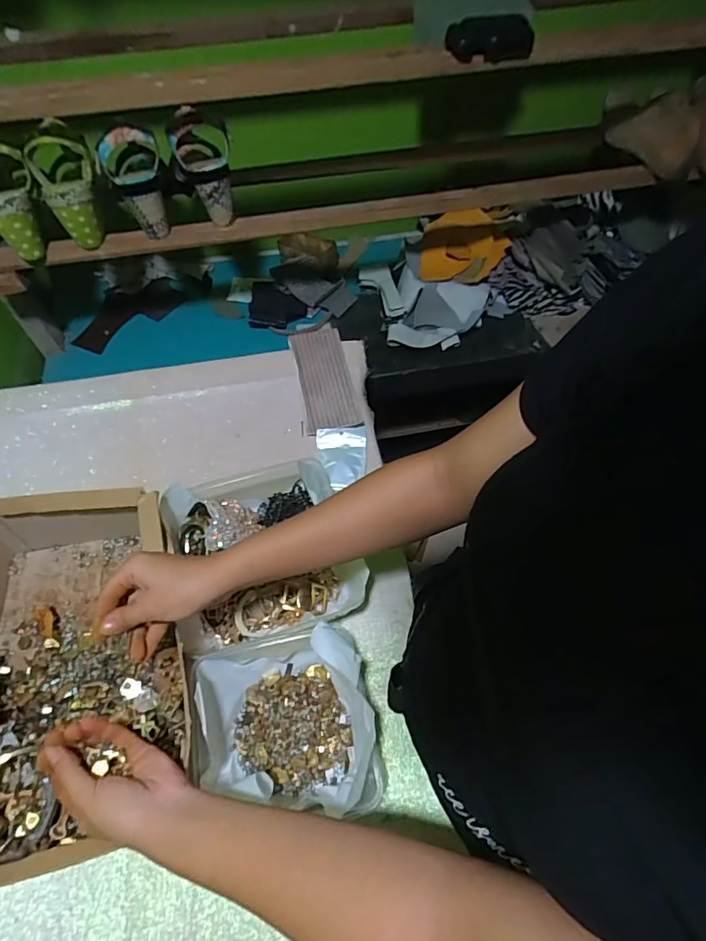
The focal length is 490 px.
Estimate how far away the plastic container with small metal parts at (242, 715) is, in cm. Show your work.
Edges: (327, 624), (328, 816)
Physical size ≈ 18.4 cm
Size in the image = sqrt((328 - 327)^2 + (816 - 624)^2) = 192 px
Depth = focal length * physical size / size in the image = 490 * 18.4 / 192 = 47.0 cm
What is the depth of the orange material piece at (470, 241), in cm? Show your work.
Edges: (419, 244), (510, 244)
Physical size ≈ 17.9 cm
Size in the image = 510 - 419 = 91 px
Depth = focal length * physical size / size in the image = 490 * 17.9 / 91 = 96.4 cm
